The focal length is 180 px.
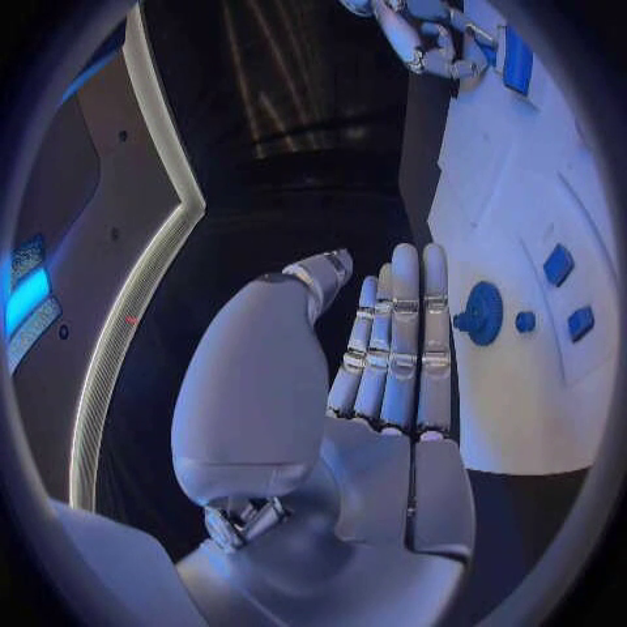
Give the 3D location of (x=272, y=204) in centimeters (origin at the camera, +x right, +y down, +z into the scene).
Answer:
(-29.2, -58.4, 108.5)

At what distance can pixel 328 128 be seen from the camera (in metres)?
0.787

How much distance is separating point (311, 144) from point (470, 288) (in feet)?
3.463

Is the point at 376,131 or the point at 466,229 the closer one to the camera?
the point at 466,229

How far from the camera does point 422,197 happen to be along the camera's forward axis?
388mm

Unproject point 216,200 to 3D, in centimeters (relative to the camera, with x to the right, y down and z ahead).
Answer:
(-87.6, -79.7, 130.4)

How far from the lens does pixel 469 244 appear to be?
0.653ft

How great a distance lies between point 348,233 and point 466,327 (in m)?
0.745

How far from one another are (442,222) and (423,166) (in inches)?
6.65

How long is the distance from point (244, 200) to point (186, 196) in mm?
523

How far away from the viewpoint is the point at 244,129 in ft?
2.882

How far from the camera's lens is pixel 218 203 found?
1312mm

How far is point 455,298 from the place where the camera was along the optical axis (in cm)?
24.6

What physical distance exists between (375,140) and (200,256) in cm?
125.1

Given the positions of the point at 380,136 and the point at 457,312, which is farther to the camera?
the point at 380,136

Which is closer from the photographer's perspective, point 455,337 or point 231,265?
point 455,337

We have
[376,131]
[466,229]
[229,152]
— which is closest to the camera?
[466,229]

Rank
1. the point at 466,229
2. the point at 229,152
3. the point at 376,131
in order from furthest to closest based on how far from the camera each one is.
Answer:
1. the point at 229,152
2. the point at 376,131
3. the point at 466,229

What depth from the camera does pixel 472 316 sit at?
6.78 inches

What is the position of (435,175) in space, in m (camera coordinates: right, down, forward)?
(0.258, -0.240, 0.292)

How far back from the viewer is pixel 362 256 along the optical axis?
76.7 centimetres

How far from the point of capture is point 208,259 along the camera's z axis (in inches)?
40.97

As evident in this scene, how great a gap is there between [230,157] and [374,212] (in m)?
1.056
